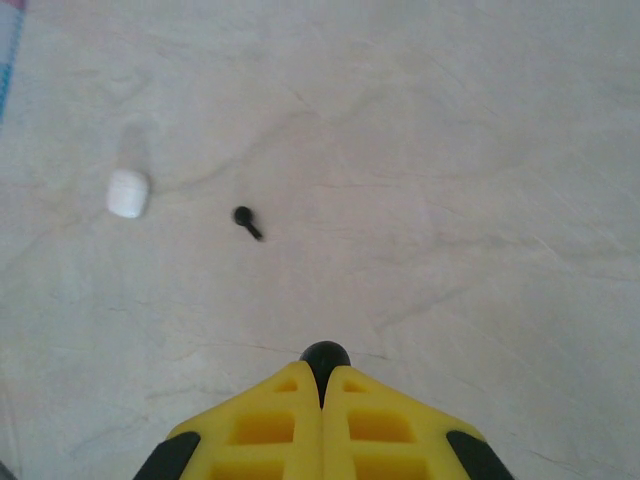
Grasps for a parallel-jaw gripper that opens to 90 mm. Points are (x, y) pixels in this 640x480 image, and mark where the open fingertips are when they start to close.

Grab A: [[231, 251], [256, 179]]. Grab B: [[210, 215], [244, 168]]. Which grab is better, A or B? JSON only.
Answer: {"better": "A", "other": "misses"}

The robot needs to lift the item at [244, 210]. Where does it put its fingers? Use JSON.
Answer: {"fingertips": [[233, 246], [266, 192]]}

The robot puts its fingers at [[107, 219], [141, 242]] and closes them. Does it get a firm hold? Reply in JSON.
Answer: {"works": false, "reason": "misses"}

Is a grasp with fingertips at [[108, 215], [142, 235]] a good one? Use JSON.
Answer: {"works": false, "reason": "slips"}

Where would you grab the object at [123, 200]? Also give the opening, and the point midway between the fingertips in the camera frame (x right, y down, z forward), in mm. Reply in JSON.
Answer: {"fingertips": [[126, 223], [144, 167]], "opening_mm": 58, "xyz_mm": [-176, -45, 383]}

